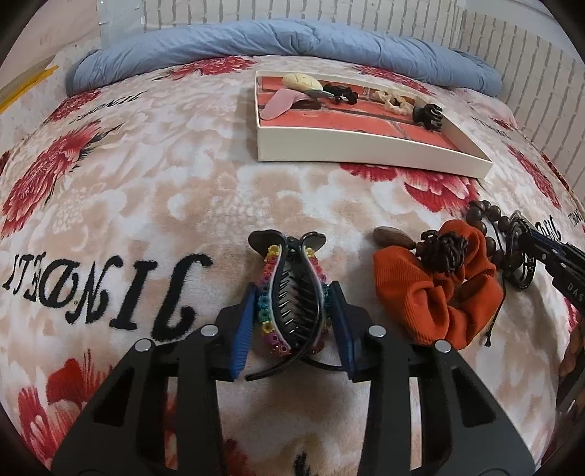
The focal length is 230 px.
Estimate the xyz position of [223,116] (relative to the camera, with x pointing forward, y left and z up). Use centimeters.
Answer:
(24.9, 8.6, 14.7)

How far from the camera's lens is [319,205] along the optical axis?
0.173 m

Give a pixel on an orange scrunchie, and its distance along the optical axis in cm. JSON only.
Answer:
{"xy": [439, 289], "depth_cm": 9.7}

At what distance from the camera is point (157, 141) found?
21.2 cm

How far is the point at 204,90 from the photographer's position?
0.320m

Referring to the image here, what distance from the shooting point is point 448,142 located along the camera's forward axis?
297 millimetres

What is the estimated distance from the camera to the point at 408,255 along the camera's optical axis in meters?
0.119

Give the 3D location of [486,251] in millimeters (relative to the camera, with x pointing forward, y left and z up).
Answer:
(104, -124, -12)

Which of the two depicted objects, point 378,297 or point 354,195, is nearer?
point 378,297

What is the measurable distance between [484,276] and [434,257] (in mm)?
40

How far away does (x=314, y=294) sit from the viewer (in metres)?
0.105

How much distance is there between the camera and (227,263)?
134 millimetres

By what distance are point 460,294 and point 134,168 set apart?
29.5cm

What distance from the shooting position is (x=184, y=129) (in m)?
0.227

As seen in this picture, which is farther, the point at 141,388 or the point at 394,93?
the point at 394,93

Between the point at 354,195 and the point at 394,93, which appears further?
the point at 394,93

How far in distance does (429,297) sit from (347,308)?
0.047 metres

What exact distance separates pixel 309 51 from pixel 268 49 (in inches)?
5.48
